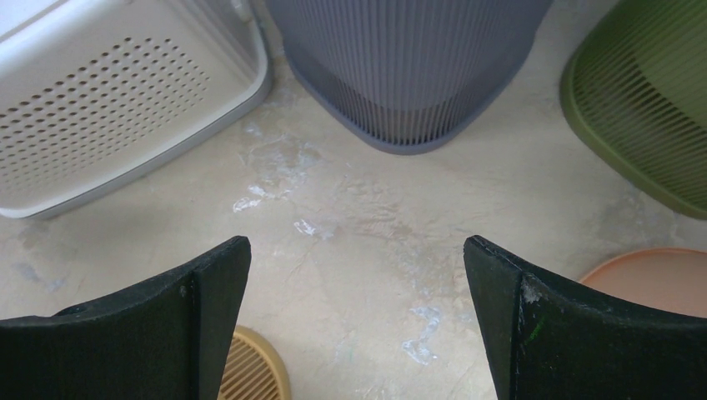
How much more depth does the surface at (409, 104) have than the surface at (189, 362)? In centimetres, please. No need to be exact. 20cm.
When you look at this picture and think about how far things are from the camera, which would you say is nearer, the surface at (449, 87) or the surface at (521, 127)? The surface at (449, 87).
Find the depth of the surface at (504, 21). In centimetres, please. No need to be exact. 24cm.
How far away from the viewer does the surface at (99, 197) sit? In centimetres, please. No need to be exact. 42cm.
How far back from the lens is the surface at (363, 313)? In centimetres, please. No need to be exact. 38cm.
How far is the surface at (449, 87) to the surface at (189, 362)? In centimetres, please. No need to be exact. 25cm.
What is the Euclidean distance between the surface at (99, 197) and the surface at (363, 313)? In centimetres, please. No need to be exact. 33cm.
